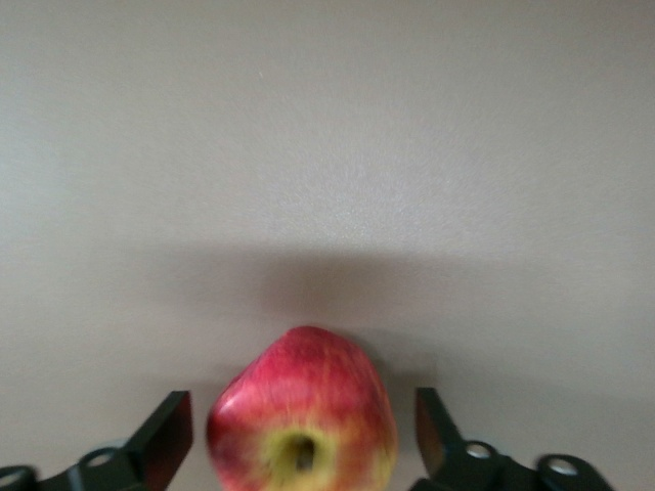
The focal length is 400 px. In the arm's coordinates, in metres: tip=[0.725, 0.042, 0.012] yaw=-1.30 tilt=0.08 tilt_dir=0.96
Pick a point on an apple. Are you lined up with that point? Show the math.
Apple: at (303, 421)
Where the gripper would land: (305, 399)
Gap right in the picture ≈ 0.004 m
Gap up in the picture ≈ 0.011 m (measured in the arm's xy plane; from this camera angle, the point appears below the landing spot)
Picture right, in the arm's axes = (cos(yaw), sin(yaw)) = (cos(-1.30), sin(-1.30)) = (0.267, -0.964)
Picture up, in the arm's axes = (-sin(yaw), cos(yaw)) = (0.964, 0.267)
Move = gap right · picture right + gap up · picture up = 0.004 · (0.267, -0.964) + 0.011 · (0.964, 0.267) = (0.012, -0.001) m
New position = tip + move = (0.725, 0.042) + (0.012, -0.001) = (0.737, 0.041) m
Length of the move = √(0.012² + (-0.001)²) = 0.012 m
Lined up (within 0.02 m)? 0.012 < 0.02, so yes
